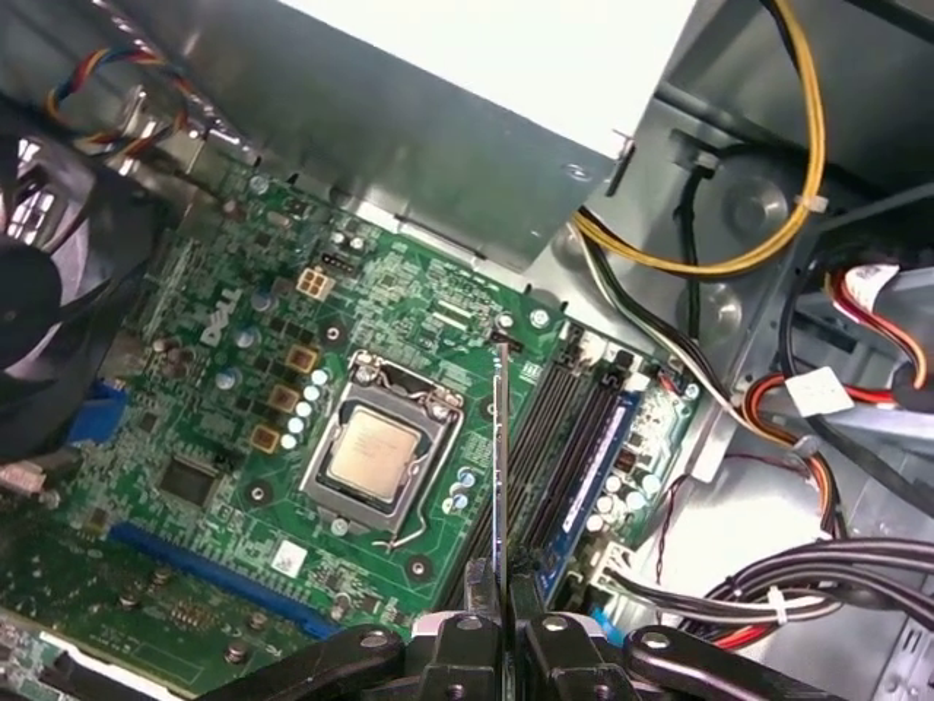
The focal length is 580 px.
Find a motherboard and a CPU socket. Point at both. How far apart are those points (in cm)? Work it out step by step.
Motherboard: at (286, 489), depth ~ 24.7 cm
CPU socket: at (394, 424), depth ~ 24.2 cm
Difference across the image ~ 5.5 cm
Depth difference = 24.7 - 24.2 = 0.5 cm
Distance = sqrt(difference across the image**2 + depth difference**2) = sqrt(5.5**2 + 0.5**2) = 5.5 cm
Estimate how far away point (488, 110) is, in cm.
11.1
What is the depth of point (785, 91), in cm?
21.5
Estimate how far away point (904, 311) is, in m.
0.205
